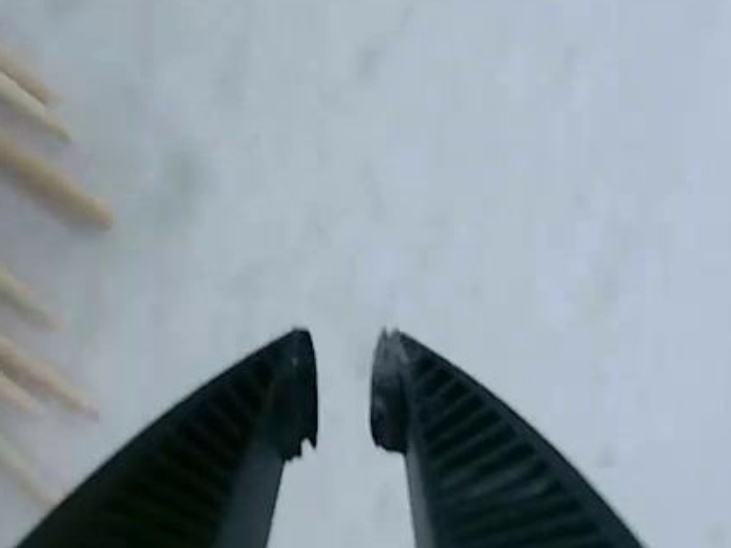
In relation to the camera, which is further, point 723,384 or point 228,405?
point 723,384

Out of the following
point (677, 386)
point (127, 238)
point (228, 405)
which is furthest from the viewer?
point (677, 386)

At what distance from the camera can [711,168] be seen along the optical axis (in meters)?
0.276

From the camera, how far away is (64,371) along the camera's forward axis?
177mm

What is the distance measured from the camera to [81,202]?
180 mm

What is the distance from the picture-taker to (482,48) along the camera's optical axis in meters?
0.236

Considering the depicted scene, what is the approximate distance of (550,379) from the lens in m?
0.234

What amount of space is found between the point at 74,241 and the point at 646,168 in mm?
184

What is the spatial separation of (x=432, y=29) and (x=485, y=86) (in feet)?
0.077

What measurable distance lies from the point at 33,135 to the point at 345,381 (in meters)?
0.098

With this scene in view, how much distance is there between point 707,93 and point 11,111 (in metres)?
0.231

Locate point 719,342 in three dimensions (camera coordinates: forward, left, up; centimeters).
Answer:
(27.2, -12.1, -2.3)

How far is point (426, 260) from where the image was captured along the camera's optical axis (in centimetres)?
21.6

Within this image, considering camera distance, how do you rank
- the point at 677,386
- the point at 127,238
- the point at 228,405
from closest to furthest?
the point at 228,405 < the point at 127,238 < the point at 677,386

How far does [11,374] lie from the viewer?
173 millimetres

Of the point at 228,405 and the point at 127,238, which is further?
the point at 127,238

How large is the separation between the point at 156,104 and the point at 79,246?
0.039 meters

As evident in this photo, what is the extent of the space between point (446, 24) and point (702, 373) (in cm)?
14.5

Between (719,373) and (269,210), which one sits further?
(719,373)

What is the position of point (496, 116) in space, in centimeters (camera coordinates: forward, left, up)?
(23.4, -4.0, 4.8)

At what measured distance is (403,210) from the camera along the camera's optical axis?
8.45 inches

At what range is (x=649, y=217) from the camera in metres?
0.260

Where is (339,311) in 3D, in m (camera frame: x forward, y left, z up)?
(0.203, 0.007, -0.010)
